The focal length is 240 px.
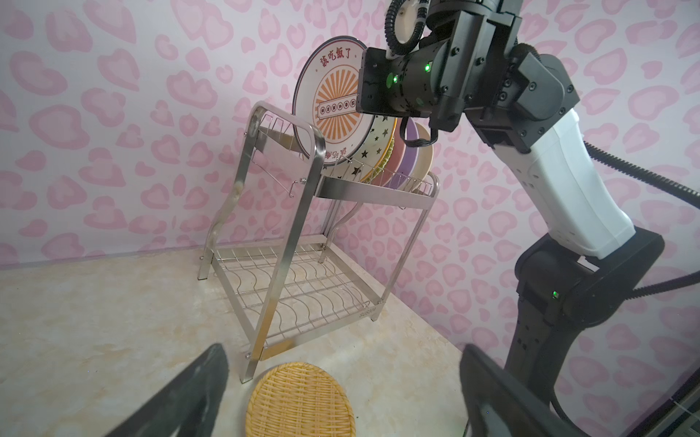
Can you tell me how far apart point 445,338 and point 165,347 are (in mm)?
720

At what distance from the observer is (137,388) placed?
0.355 m

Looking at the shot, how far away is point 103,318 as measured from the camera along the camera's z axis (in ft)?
1.377

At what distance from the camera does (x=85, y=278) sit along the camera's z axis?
0.470 metres

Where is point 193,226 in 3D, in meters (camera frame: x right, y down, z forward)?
(-0.410, 0.022, 0.676)

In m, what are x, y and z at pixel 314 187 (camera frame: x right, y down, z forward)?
(-0.035, -0.037, 0.316)

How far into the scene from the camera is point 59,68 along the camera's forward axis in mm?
400

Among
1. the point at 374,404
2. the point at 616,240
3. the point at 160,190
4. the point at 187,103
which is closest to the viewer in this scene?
the point at 616,240

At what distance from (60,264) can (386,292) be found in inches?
27.54

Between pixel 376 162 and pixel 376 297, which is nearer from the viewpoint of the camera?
pixel 376 162

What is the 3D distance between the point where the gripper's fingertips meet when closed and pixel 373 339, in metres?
0.592

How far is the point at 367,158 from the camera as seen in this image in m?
0.418

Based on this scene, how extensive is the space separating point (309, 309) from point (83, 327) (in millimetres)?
414

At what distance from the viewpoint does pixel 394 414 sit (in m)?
0.476

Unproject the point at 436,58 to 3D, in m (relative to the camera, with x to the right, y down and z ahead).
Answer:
(0.080, -0.126, 0.205)

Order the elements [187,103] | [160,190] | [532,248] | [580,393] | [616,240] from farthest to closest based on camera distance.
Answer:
[580,393], [160,190], [187,103], [532,248], [616,240]

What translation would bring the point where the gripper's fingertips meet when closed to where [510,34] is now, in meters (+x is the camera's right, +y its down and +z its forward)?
(0.140, -0.193, 0.107)

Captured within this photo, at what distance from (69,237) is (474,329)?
3.465 ft

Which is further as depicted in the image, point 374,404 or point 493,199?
point 493,199

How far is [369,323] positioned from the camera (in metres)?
0.675

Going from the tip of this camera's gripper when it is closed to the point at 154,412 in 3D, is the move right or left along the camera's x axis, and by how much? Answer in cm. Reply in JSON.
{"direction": "left", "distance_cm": 4.9}

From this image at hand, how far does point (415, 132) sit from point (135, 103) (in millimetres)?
554

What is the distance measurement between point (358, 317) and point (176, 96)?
24.69 inches

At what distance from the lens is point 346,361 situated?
54.0 centimetres

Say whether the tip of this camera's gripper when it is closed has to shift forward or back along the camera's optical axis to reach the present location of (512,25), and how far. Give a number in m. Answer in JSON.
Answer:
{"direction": "forward", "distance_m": 0.107}

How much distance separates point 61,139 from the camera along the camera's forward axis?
17.11 inches
